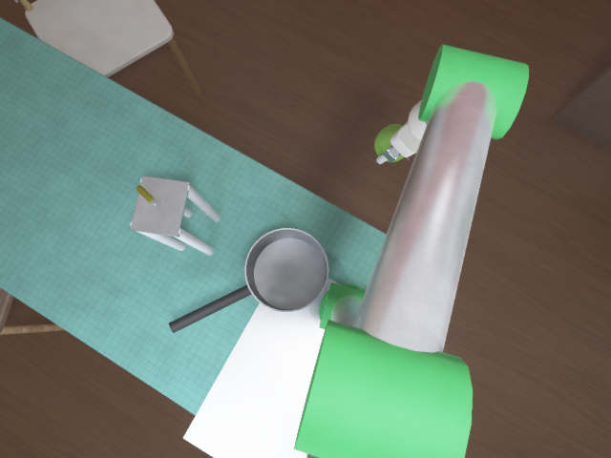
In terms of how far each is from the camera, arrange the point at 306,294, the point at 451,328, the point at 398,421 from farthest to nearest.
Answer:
the point at 451,328 > the point at 306,294 > the point at 398,421

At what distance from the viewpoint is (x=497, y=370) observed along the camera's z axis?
1.81m

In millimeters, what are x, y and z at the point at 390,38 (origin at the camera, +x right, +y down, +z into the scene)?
(407, -908, 2102)

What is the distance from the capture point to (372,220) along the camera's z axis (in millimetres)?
1939

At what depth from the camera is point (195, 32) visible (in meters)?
2.14

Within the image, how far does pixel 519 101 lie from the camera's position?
0.48m

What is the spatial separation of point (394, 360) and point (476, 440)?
5.812 feet

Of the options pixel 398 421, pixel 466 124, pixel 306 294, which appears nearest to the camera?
pixel 398 421

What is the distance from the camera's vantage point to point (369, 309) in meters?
0.33

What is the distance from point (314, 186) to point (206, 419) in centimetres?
122.8

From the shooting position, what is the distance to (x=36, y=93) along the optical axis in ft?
3.55

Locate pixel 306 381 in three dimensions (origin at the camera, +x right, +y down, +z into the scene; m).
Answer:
(0.003, 0.324, 0.937)

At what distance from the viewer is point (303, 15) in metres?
2.14

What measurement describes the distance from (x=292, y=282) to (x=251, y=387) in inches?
9.37

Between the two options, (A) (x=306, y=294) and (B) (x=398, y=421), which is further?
(A) (x=306, y=294)

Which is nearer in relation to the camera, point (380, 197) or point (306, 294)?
point (306, 294)

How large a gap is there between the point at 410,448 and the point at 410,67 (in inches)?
81.10

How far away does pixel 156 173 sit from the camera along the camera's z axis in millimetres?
1035

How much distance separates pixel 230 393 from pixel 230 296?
226mm

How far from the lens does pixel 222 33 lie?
6.998 ft

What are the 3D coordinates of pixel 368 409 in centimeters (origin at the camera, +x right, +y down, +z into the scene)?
(3.9, 11.0, 26.8)

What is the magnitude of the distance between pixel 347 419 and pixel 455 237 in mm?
177

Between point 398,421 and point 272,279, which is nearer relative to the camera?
point 398,421
